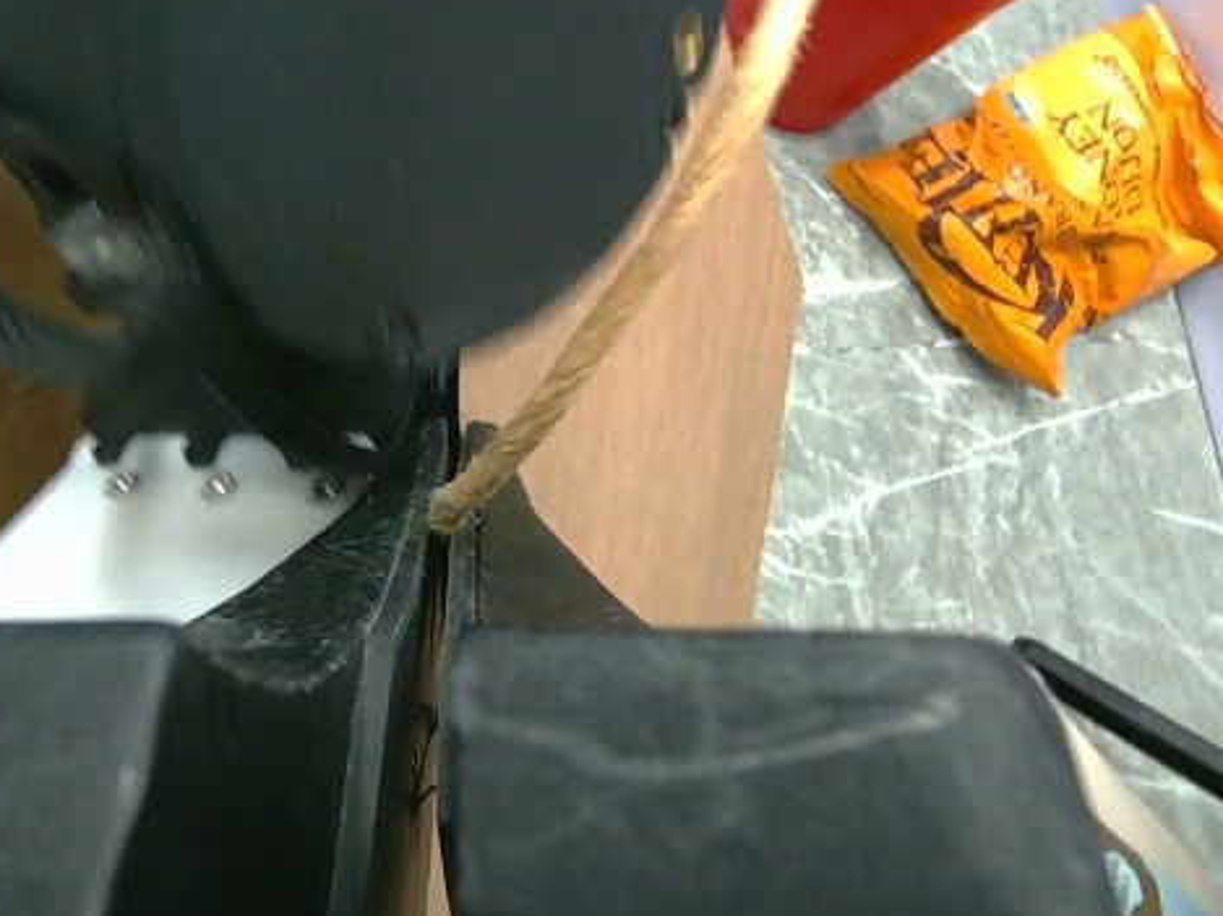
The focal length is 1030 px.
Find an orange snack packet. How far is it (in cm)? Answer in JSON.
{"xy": [1041, 210], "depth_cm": 54.8}
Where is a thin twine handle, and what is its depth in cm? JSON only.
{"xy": [747, 92], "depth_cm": 9.1}
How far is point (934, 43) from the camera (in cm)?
49.4
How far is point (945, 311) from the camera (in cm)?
56.5
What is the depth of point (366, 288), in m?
0.077
